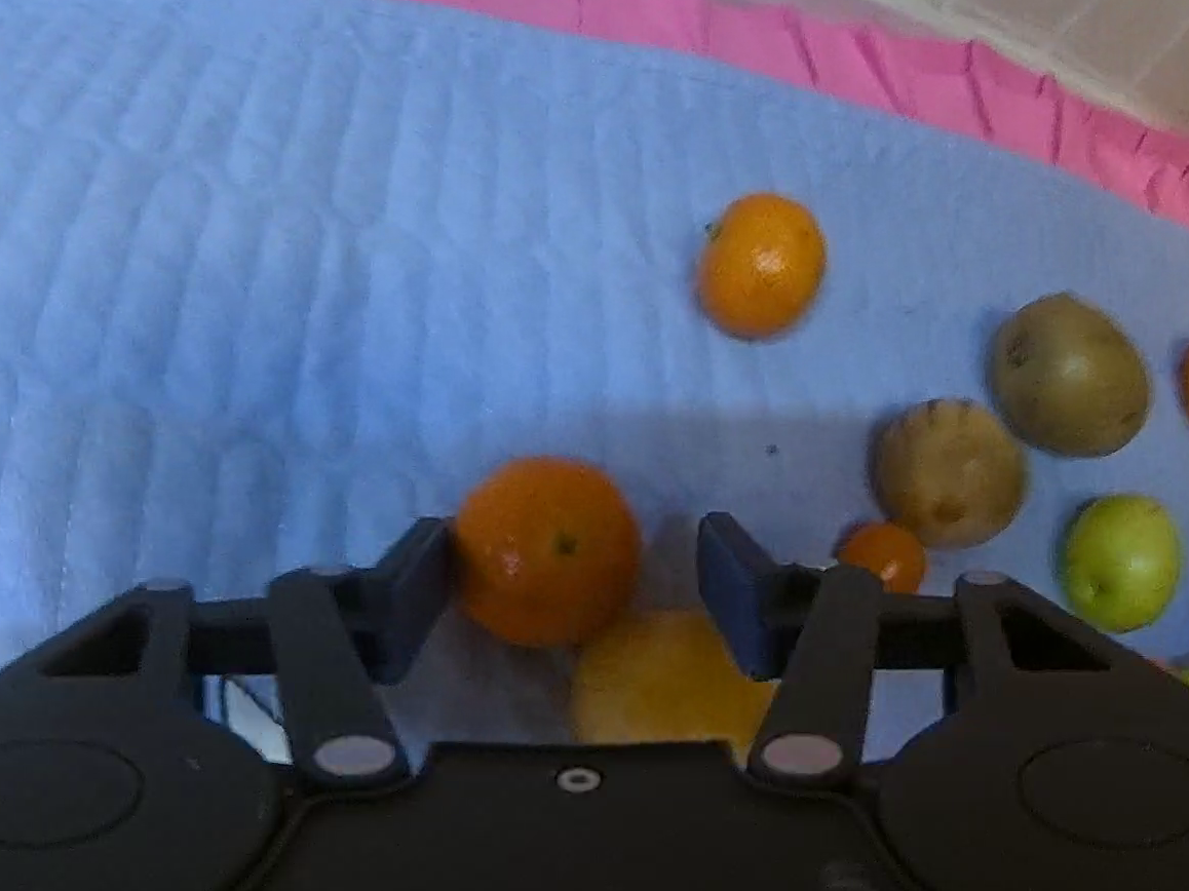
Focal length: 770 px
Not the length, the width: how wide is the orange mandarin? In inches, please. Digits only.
1.3
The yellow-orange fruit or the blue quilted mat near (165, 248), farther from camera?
blue quilted mat
